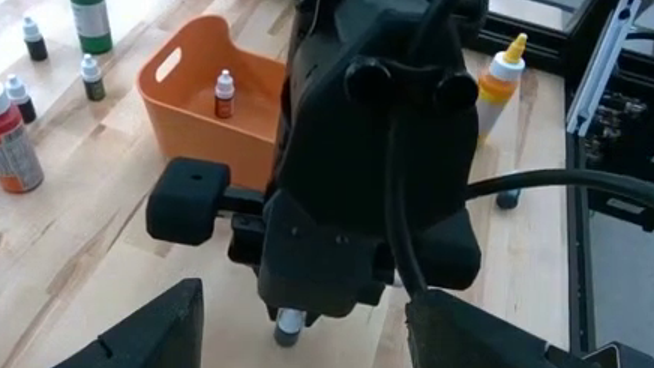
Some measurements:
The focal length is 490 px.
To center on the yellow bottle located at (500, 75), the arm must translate right.
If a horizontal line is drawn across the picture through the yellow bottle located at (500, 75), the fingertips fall below it.
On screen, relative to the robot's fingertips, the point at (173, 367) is lower.
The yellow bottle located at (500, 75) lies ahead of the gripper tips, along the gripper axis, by 36.3 centimetres.
